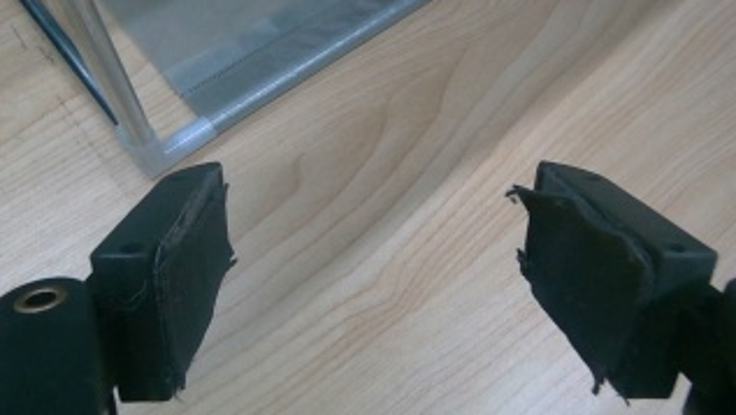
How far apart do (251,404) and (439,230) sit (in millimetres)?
105

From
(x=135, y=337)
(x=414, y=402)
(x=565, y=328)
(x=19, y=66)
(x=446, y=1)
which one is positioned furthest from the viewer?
(x=446, y=1)

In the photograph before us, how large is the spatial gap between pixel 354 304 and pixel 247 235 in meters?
0.053

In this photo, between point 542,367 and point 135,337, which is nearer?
point 135,337

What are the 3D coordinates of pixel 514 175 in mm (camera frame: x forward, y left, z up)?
(239, -68, 15)

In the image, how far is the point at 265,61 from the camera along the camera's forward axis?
246 millimetres

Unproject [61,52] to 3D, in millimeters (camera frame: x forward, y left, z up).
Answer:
(229, 144, 73)

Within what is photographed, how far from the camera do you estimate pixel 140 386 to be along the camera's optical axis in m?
0.077

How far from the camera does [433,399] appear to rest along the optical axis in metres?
0.194

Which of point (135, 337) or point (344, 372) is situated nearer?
point (135, 337)

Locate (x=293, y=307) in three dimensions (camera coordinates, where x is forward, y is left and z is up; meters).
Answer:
(0.201, 0.030, -0.040)

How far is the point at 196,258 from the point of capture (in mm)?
89

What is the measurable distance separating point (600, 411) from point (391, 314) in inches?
3.54

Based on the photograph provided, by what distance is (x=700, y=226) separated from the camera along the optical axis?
0.788 ft

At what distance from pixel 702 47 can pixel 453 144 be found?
16.4 centimetres

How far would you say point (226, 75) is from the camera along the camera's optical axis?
240 mm

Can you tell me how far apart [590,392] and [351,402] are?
0.095 metres

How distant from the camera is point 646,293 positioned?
0.076 metres

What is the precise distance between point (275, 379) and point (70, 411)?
0.144 metres

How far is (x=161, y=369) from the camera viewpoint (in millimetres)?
77

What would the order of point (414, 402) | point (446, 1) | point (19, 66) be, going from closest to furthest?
1. point (414, 402)
2. point (19, 66)
3. point (446, 1)

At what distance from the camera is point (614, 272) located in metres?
0.082

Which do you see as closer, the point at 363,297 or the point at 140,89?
the point at 363,297
